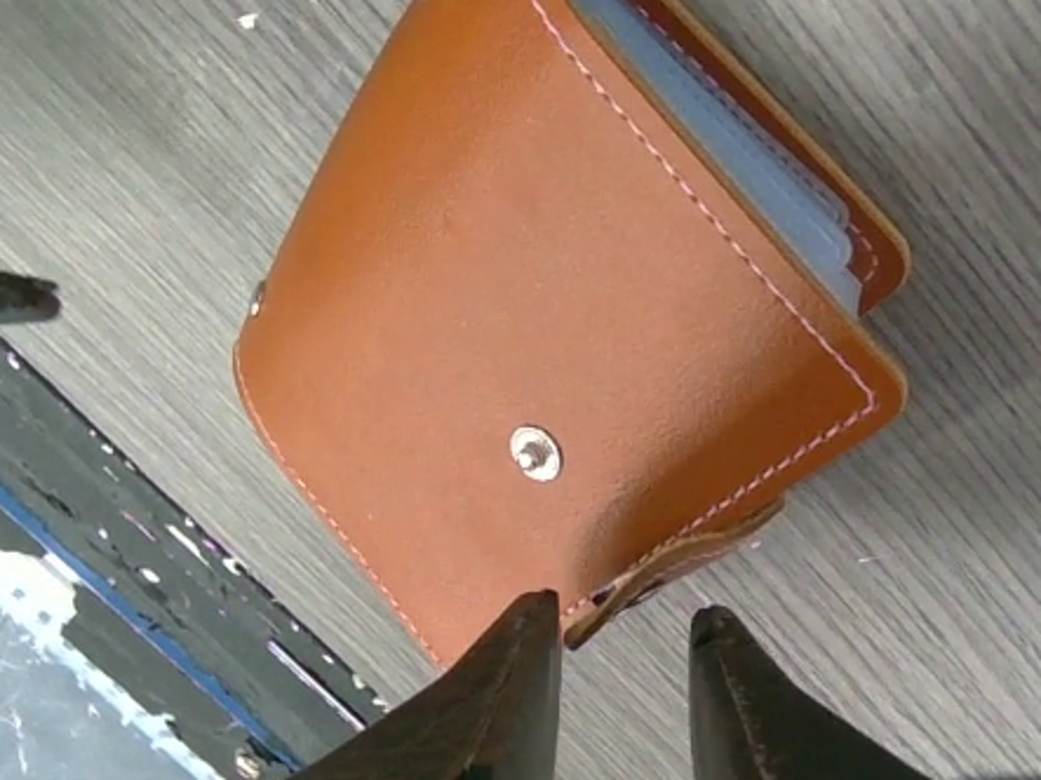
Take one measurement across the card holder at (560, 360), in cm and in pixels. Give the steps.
True span ≈ 8.0 cm
Edge pixels: (348, 113), (753, 535)
Apparent span = √((753 − 348)² + (535 − 113)²) = 585 px
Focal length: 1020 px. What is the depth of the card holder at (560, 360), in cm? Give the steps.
Distance = focal length × true span ÷ apparent span = 1020 × 8.0 ÷ 585 = 13.9 cm
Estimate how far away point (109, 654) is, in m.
0.315
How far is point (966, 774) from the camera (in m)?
0.192
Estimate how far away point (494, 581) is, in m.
0.164
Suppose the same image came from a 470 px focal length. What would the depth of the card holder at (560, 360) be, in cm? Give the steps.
Distance = focal length × true span ÷ apparent span = 470 × 8.0 ÷ 585 = 6.4 cm
